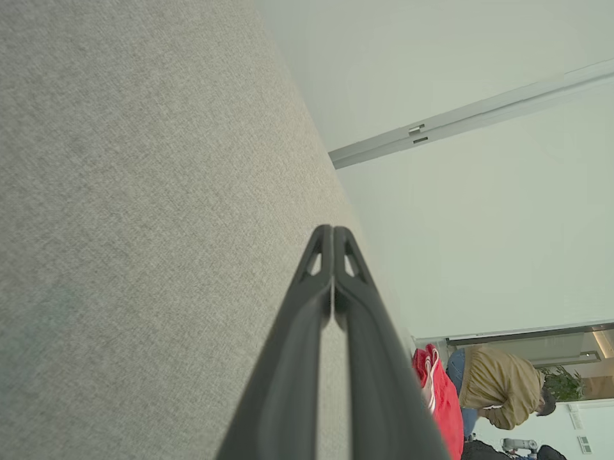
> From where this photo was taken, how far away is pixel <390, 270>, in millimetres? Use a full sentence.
Pixel <390, 270> has a depth from the camera of 1022 mm.
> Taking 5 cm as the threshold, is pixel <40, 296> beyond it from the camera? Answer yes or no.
Yes.
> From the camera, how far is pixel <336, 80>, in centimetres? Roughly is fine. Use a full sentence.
The depth of pixel <336, 80> is 66 cm.
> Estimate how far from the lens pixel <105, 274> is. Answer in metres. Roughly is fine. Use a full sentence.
The z-distance from the camera to pixel <105, 274> is 0.14 m.
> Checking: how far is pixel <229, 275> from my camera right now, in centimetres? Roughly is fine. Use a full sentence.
The distance from the camera to pixel <229, 275> is 20 cm.
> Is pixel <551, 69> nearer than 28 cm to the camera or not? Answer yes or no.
No.
